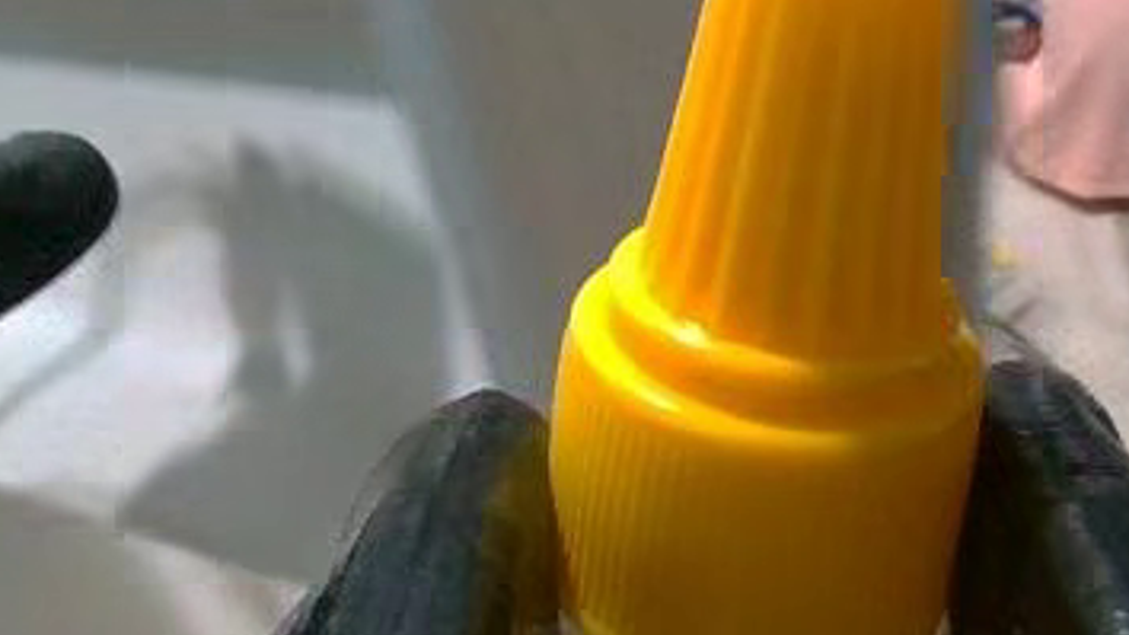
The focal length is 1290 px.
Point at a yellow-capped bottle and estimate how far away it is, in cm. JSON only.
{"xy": [767, 410], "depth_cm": 7.2}
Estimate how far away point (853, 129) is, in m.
0.067
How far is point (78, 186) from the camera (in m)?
0.170
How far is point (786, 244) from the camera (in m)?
0.069
